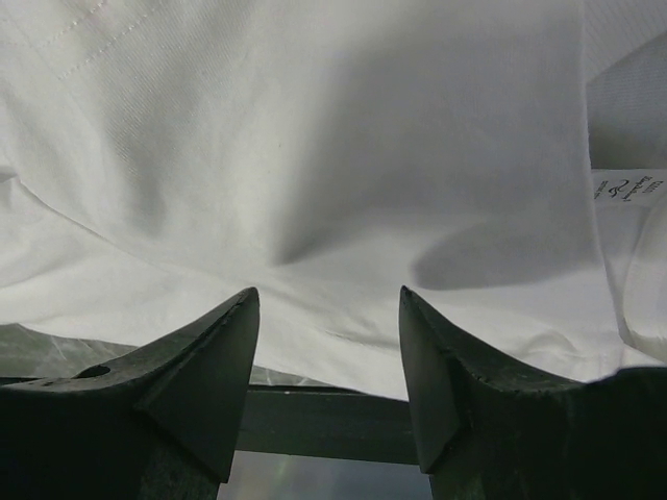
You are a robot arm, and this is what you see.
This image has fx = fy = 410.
distance camera the white cloth near column 320, row 153
I need it in mm. No need to be exact. 120
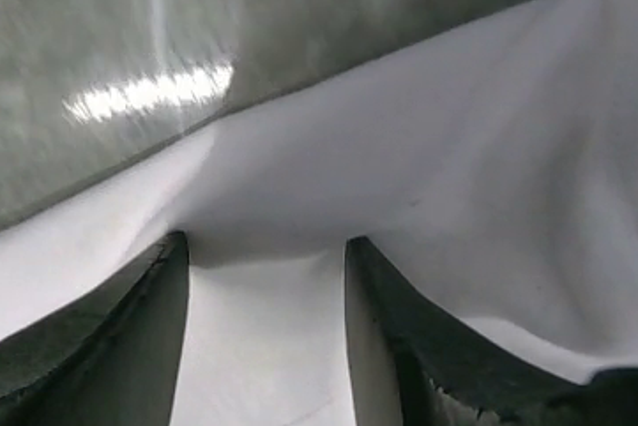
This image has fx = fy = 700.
distance camera the white cloth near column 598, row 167
I need it in mm. No need to be exact. 127
